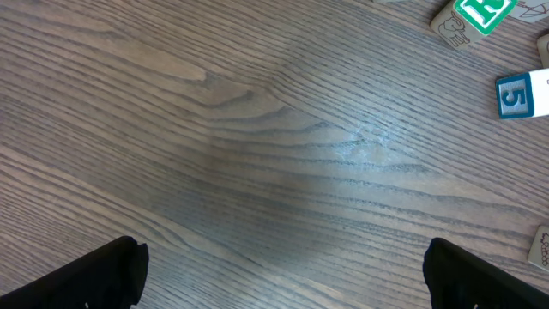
To be in line with the cube near (530, 14), the fingertips should slide eighteen centimetres to the right.
From the hand camera's perspective, the cube near (530, 14) is offset from the gripper centerline by eight centimetres up.
The up/down move of the end effector in its own frame that lines it up with the block near (521, 89) is three centimetres up.
The horizontal offset in the image from the tool tip to the block near (521, 89) is seventeen centimetres to the right.
